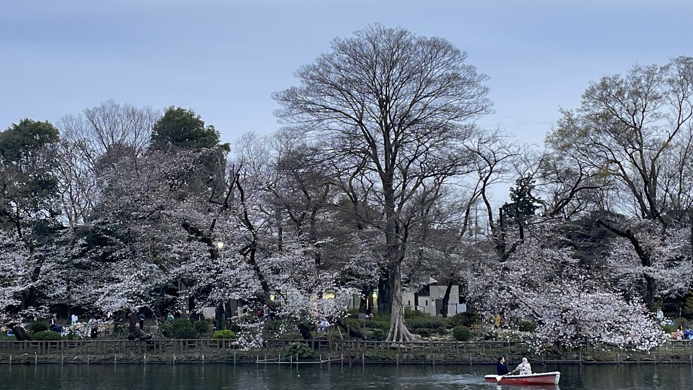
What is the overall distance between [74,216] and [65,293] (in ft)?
18.2

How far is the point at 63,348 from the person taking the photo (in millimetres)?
54209

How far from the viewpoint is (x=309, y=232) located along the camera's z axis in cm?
5613

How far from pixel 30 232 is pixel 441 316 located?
32042 millimetres

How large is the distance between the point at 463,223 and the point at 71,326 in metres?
28.1

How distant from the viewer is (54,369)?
167 ft

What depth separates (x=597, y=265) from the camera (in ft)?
222

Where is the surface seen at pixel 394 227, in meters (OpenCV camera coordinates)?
(2.78, 1.91, 53.76)

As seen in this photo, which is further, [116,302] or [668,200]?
[668,200]

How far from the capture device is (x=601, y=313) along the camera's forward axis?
50784mm

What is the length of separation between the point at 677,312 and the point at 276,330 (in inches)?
1261

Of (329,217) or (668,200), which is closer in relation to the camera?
(329,217)

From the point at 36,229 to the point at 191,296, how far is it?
470 inches

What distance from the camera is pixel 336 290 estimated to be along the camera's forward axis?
56303 millimetres

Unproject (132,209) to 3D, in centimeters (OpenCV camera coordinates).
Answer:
(-1379, 91, 5816)

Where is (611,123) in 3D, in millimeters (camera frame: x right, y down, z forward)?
(18603, -5029, 65107)

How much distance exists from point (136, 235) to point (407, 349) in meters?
19.0

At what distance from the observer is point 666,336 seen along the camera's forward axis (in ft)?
173

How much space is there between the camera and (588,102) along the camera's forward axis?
66820 millimetres

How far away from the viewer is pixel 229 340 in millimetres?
54531

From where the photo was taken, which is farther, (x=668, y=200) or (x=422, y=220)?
(x=668, y=200)
